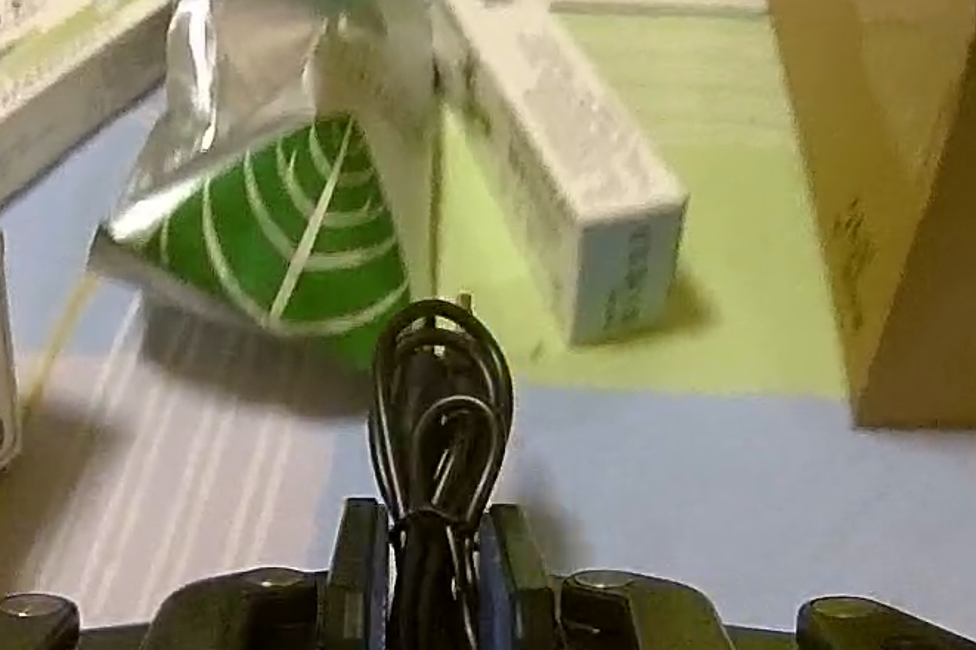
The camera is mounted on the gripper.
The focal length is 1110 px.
Does the green leaf have to move left or right to be centred horizontally in the picture?

right

Is the green leaf too wide for a 2 cm grip? Reply YES or NO.

YES

